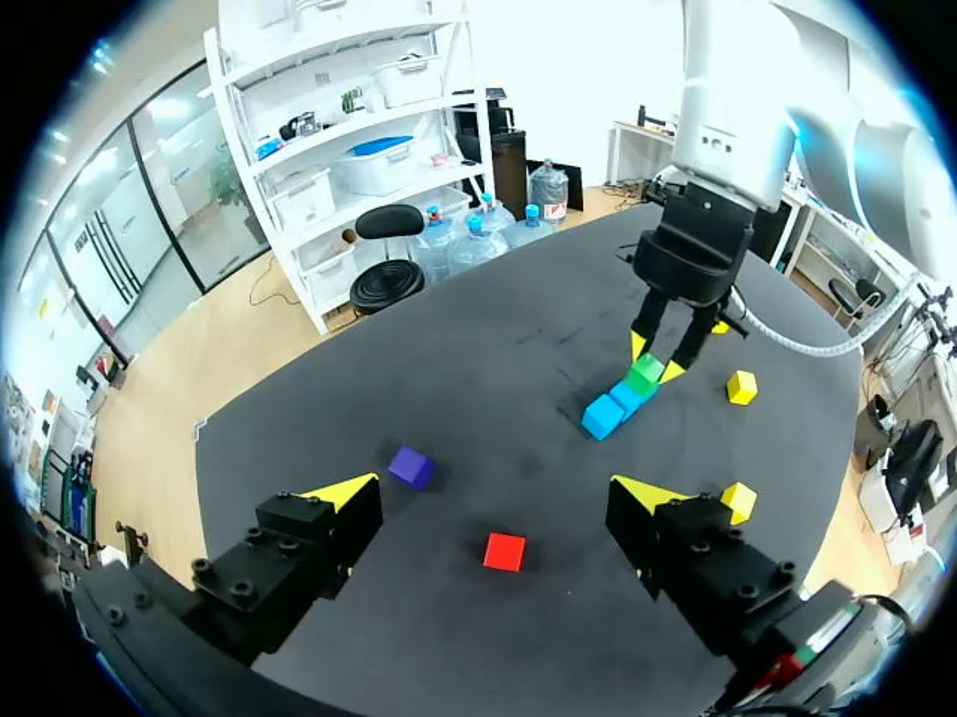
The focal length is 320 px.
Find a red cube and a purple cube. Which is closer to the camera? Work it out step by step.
Red cube: at (504, 551), depth ≈ 22.6 cm
Purple cube: at (411, 468), depth ≈ 27.8 cm
Depths: 22.6 < 27.8
Closer: red cube
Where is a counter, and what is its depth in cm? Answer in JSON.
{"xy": [450, 375], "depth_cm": 37.7}
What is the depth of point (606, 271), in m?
0.49
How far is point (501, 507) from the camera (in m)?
0.28
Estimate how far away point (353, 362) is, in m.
0.40
